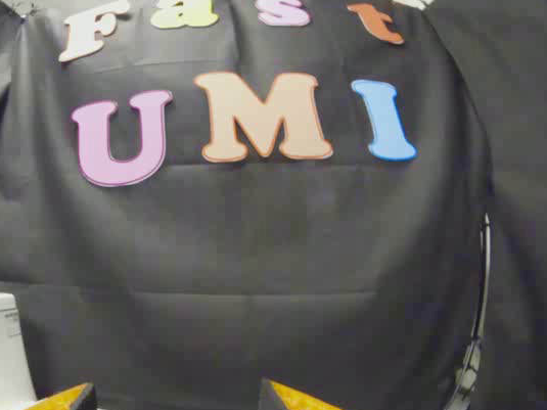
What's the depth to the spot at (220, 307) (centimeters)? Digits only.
76.5

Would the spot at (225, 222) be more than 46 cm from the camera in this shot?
Yes.

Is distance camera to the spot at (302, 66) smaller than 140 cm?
Yes.

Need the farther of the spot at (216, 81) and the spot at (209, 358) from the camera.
spot at (216, 81)

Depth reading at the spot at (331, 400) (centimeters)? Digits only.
76.1

